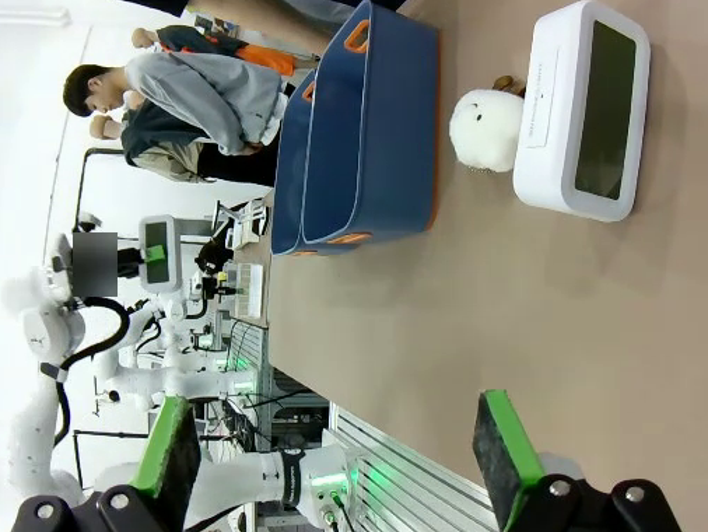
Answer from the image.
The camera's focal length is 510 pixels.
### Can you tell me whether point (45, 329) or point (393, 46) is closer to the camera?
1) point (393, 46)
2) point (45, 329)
1

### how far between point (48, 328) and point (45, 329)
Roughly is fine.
6 mm.

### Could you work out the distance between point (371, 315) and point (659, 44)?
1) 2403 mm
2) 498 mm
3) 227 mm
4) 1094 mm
2

